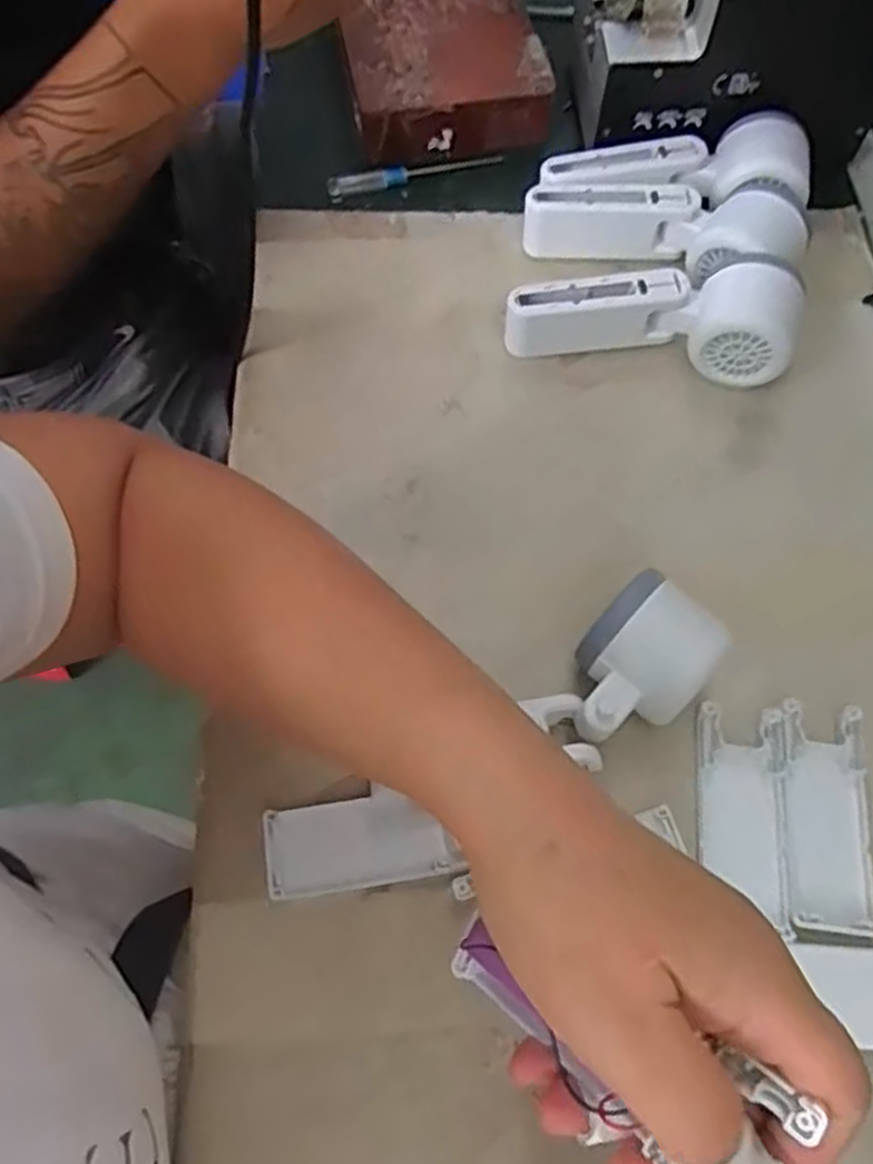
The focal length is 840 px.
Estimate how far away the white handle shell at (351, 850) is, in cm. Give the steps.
Endpoints: (266, 878), (458, 848)
Real span ≈ 8.8 cm
Span in the image = √((458 - 266)² + (878 - 848)²) = 194 px
Depth = focal length × real span / span in the image = 840 × 8.8 / 194 = 38.1 cm
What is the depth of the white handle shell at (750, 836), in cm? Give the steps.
Endpoints: (775, 707), (787, 941)
Real span ≈ 10.8 cm
Span in the image = √((787 - 775)² + (941 - 707)²) = 234 px
Depth = focal length × real span / span in the image = 840 × 10.8 / 234 = 38.8 cm
